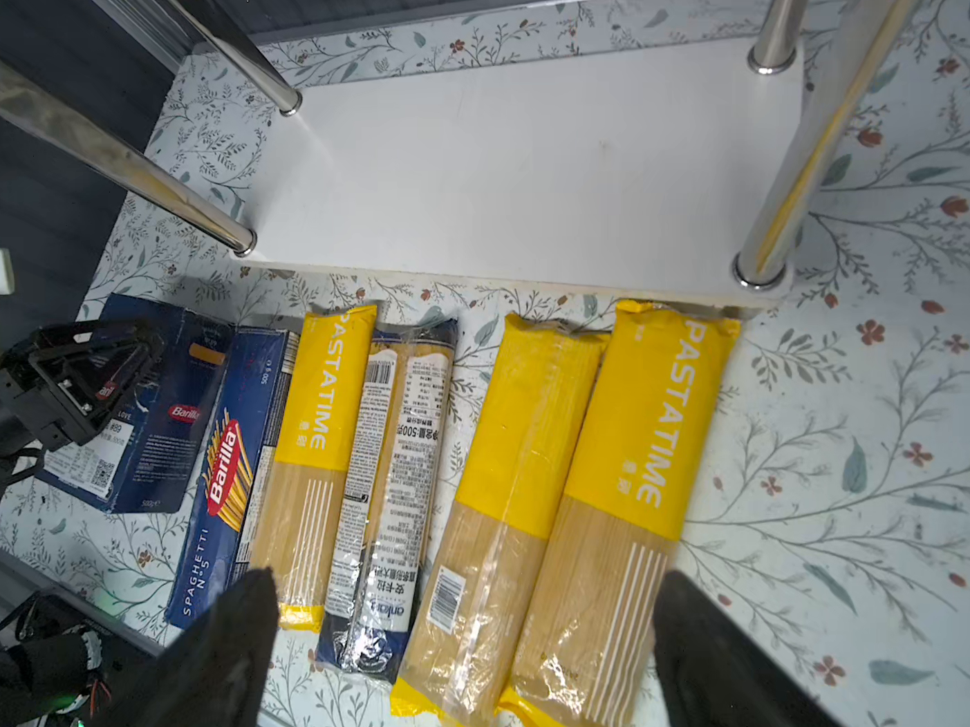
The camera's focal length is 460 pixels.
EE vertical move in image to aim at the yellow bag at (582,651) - down
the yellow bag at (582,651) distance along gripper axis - 12.6 centimeters
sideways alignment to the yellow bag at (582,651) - 8.2 centimeters right
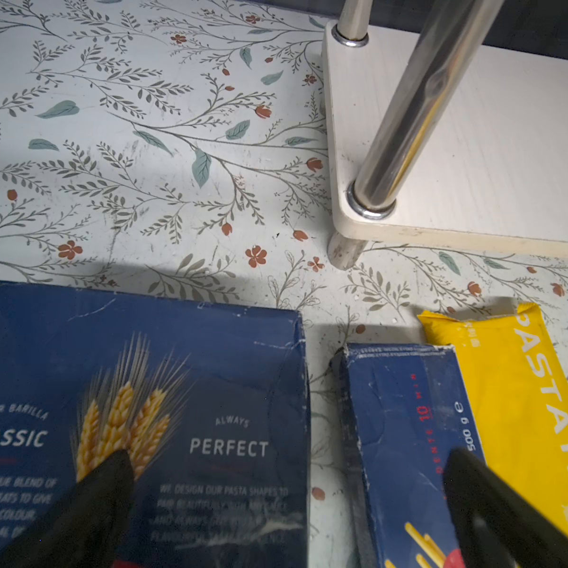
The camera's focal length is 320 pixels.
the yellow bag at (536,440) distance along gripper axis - 6.5 centimeters
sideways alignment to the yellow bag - 14.5 centimeters right
